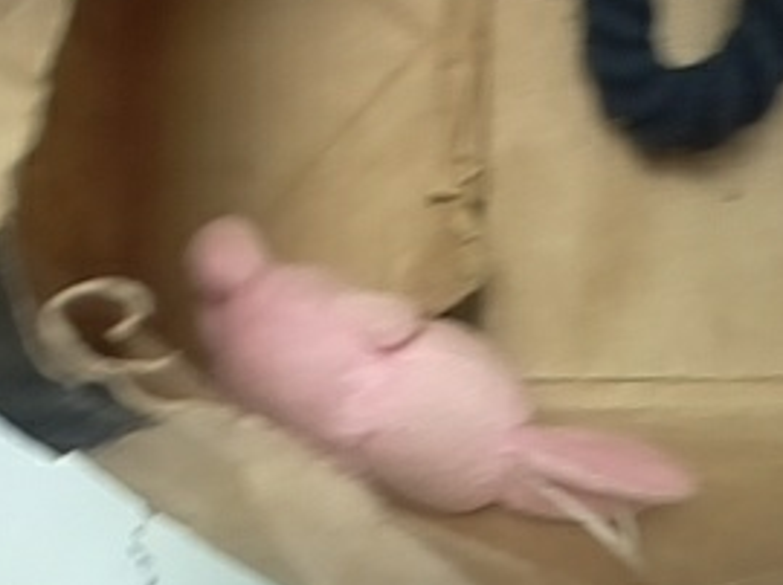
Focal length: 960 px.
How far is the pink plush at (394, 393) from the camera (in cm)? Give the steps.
True size ≈ 9.6 cm
Edge pixels: (198, 295), (628, 510)
Apparent size = √((628 - 198)² + (510 - 295)²) = 481 px
Distance from the camera = focal length · true size / apparent size = 960 · 9.6 / 481 = 19.2 cm
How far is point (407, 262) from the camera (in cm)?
21.7
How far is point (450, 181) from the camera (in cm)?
21.6
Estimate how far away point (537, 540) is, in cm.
17.7
